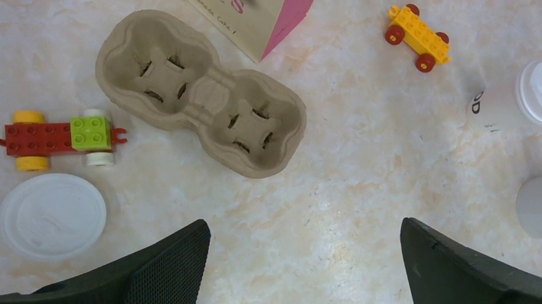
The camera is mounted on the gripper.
Q1. If the loose lid and the carrier swapped places, on which side of the loose lid would the carrier then be in the image, left or right?
A1. Left.

Q2. If someone pokes the right side of the carrier from the camera's perspective, does it slide closer or farther with respect to the red toy car?
A2. Closer.

Q3. With y measured upward from the image's bottom edge, is the y of the loose lid greater than the y of the red toy car?
A3. No.

